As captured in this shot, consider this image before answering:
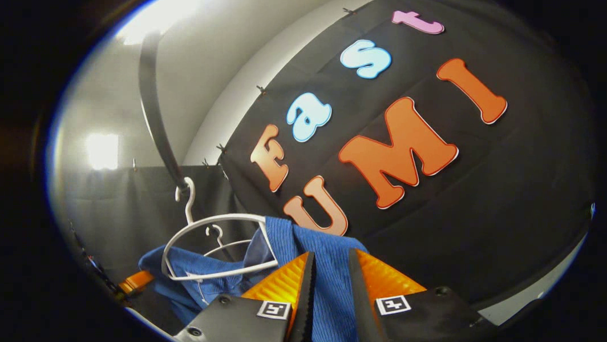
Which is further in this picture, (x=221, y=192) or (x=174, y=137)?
(x=174, y=137)

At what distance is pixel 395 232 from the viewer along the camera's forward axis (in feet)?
1.923

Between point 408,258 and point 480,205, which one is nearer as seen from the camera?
point 480,205

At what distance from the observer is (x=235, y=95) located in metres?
1.992

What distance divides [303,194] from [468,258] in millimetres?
785

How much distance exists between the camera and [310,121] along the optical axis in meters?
0.798

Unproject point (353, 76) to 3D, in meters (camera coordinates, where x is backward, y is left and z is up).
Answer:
(-0.661, -0.202, 0.457)

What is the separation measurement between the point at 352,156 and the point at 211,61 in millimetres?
2275

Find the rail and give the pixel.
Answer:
(155, 111)

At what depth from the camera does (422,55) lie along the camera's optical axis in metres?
0.474

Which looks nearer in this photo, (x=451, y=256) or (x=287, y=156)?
(x=451, y=256)

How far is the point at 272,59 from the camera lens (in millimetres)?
1722

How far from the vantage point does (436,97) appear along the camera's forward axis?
1.549ft

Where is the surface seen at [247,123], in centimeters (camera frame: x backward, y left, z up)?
(-111.6, 37.2, 35.0)

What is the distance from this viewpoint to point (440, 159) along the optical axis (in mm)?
484

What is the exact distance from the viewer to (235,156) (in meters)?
1.181

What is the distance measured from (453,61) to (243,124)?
1.235 meters

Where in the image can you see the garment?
[311,236]

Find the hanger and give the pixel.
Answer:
(215, 220)

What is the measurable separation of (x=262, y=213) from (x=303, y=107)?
70.7cm
